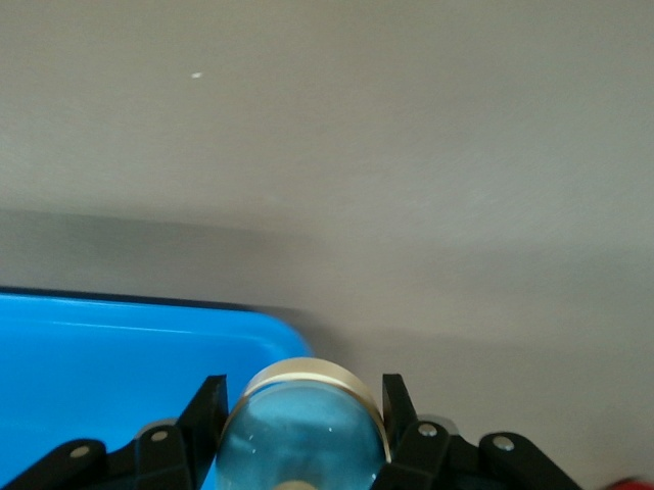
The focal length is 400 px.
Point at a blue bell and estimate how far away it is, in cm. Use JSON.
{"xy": [302, 438], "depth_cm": 11.9}
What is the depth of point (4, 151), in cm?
22.2
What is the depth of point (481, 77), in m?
0.23
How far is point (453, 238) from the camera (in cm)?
23.7
